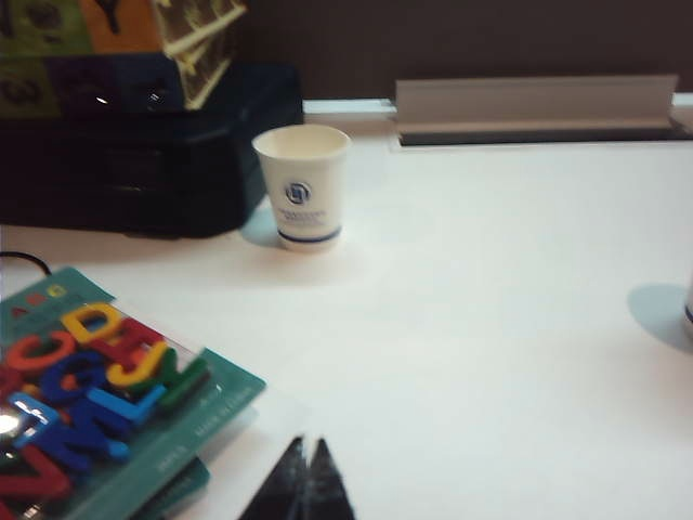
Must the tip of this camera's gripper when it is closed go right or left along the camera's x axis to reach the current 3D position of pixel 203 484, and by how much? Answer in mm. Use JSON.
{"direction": "left", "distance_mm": 61}

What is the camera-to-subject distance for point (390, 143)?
61.3 centimetres

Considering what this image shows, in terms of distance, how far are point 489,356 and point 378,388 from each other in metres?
0.074

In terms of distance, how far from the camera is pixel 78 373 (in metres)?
0.244

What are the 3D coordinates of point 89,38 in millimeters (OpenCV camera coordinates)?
(-199, -167, 369)

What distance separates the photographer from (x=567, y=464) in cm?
24.3

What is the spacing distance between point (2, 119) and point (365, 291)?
0.344 m

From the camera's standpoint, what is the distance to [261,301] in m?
0.354

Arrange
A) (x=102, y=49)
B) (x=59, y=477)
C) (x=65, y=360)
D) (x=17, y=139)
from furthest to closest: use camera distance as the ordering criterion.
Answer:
(x=17, y=139) → (x=102, y=49) → (x=65, y=360) → (x=59, y=477)

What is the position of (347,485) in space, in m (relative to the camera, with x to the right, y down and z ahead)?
(-0.004, 0.107, 0.236)

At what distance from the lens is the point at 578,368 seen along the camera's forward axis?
29.5 centimetres

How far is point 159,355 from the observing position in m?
0.253

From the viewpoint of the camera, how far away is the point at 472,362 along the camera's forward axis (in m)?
0.301

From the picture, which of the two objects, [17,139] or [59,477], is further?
[17,139]

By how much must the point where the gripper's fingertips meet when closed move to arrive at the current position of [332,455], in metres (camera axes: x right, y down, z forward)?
(-0.002, 0.060, 0.154)

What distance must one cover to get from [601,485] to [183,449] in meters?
0.195

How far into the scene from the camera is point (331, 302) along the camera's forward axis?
13.84 inches

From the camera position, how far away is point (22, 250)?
41.8 centimetres

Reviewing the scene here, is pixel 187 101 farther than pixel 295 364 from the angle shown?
Yes

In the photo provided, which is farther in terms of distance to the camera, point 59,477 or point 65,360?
point 65,360

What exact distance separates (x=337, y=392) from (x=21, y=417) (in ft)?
0.500

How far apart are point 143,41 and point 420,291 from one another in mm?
277

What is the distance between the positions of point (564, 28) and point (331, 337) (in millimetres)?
552

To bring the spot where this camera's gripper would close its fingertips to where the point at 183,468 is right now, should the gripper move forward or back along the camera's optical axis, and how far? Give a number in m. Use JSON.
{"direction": "forward", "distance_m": 0.133}

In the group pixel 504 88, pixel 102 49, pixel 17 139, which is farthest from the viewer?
pixel 504 88

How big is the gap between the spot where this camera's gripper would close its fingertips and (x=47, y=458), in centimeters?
16.8

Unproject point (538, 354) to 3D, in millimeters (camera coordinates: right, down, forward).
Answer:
(113, 58, 305)
